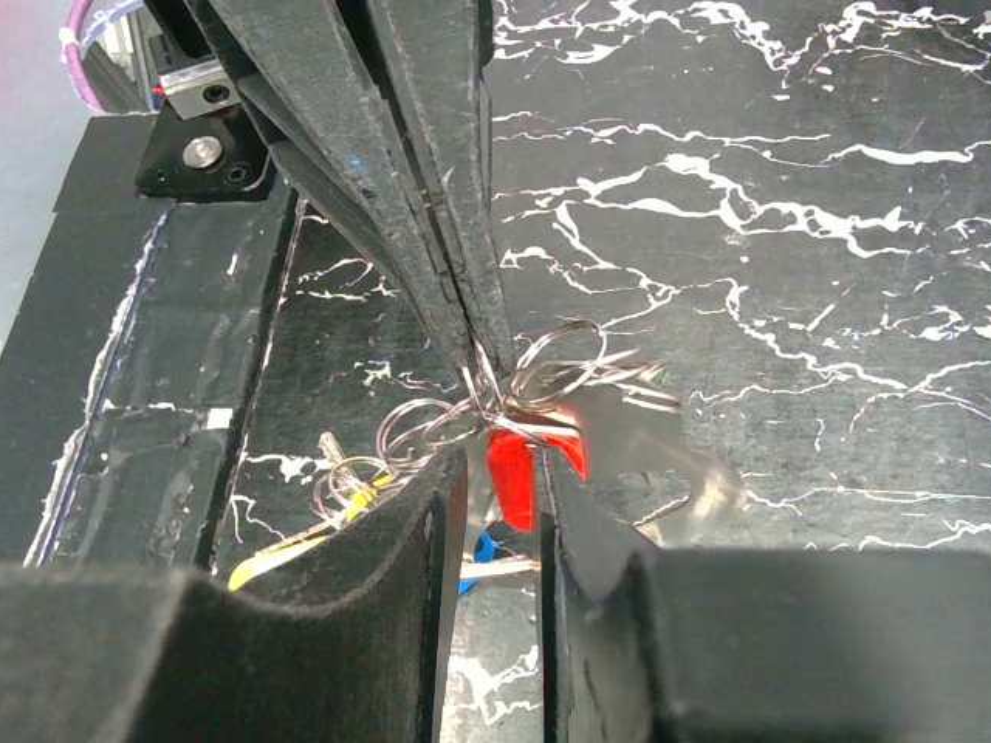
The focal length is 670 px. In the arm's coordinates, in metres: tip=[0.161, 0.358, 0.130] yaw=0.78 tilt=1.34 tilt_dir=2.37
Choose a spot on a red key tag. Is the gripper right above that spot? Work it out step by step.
Red key tag: pixel (513, 448)
Going straight down, the gripper lands at: (495, 457)
Error right in the image ≈ 0.004 m
Error up in the image ≈ 0.001 m
Image right, in the arm's axes = (cos(yaw), sin(yaw)) = (cos(0.78), sin(0.78)) = (0.711, 0.703)
Image up, in the arm's axes = (-sin(yaw), cos(yaw)) = (-0.703, 0.711)
Move = error right · image right + error up · image up = 0.004 · (0.711, 0.703) + 0.001 · (-0.703, 0.711) = (0.002, 0.004) m
Target = tip + move = (0.161, 0.358) + (0.002, 0.004) = (0.163, 0.362) m
Length of the move = √(0.002² + 0.004²) = 0.004 m
Lined up (within 0.02 m)? 0.004 < 0.02, so yes
